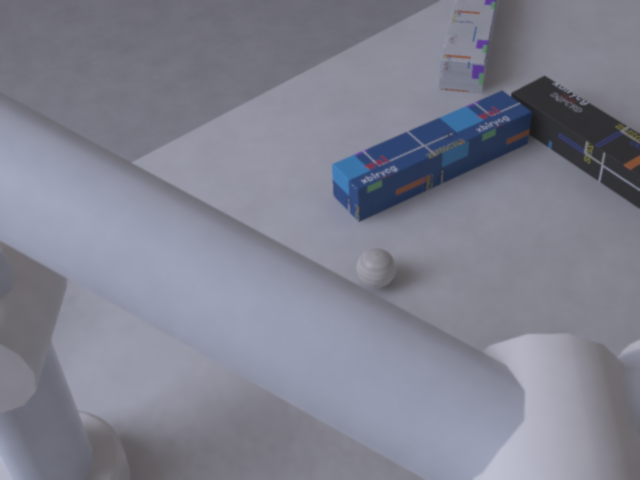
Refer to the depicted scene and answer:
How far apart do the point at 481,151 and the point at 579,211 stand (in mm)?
108

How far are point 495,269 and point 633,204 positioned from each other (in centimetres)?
15.3

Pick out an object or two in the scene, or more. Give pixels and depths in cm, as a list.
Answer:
- ball [376,267]: 79.2 cm

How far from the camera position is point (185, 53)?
7.639 feet

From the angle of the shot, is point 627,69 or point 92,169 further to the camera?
point 627,69

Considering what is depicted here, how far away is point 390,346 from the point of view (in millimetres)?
368

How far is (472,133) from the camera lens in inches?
35.19

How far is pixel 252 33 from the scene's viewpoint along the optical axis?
7.802 ft

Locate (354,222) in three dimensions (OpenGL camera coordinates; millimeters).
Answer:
(31, 16, -874)

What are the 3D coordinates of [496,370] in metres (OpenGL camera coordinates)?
(0.069, -0.051, -0.374)

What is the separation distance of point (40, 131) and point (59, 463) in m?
0.30

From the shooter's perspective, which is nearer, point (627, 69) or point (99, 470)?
point (99, 470)

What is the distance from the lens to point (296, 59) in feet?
7.50

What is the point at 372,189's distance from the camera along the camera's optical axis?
855mm

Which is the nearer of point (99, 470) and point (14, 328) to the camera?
point (14, 328)

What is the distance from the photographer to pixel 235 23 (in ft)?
7.92

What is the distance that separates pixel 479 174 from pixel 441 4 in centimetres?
30.9

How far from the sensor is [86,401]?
0.74m
